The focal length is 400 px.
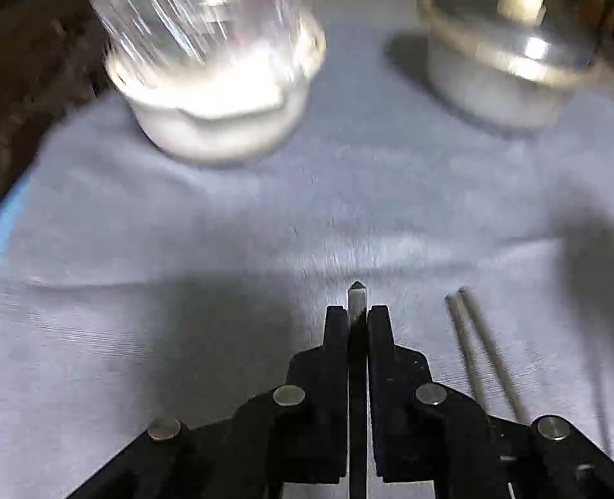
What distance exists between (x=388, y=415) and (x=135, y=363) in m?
0.204

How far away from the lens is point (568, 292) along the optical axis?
272 millimetres

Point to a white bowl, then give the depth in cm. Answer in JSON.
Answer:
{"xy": [223, 126], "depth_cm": 29.1}

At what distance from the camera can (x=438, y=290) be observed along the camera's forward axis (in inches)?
10.76

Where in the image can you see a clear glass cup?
[196,11]

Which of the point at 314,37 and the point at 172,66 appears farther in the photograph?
the point at 314,37

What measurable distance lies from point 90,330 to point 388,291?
0.210m

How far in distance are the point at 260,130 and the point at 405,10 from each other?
2261mm

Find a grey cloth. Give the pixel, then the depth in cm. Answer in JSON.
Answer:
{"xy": [286, 225], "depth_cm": 30.3}

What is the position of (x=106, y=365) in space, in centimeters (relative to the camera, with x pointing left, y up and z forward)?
(13.2, -7.7, 23.0)

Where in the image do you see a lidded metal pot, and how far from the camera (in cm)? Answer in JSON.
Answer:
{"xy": [507, 55], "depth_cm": 30.3}

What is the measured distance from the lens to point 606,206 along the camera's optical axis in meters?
0.330

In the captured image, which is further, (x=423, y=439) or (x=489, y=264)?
(x=489, y=264)

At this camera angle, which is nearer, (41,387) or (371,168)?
(41,387)

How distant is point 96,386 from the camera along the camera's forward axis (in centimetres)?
22.1

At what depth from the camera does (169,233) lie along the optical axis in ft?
0.961

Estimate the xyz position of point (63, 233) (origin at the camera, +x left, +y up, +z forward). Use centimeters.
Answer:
(20.2, 0.9, 28.5)

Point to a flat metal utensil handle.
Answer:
(357, 419)

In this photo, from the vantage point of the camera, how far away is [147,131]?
326 mm

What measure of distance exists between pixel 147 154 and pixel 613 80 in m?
2.744

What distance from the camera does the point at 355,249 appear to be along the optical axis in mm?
292

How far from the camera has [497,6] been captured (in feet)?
1.082
